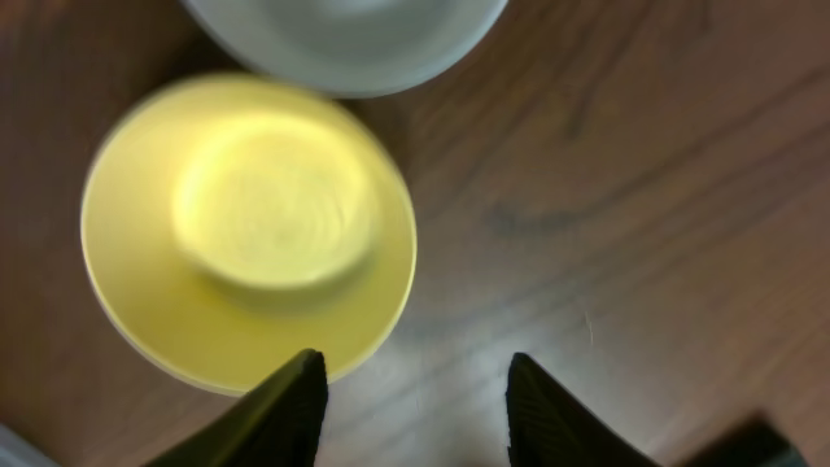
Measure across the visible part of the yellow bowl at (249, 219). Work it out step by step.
Physical size ≈ 11.7 cm
Edge pixels: (84, 256), (410, 206)
Apparent size = √((410 - 84)² + (256 - 206)²) = 330 px
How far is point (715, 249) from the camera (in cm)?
21.5
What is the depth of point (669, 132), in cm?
19.9
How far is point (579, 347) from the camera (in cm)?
22.3
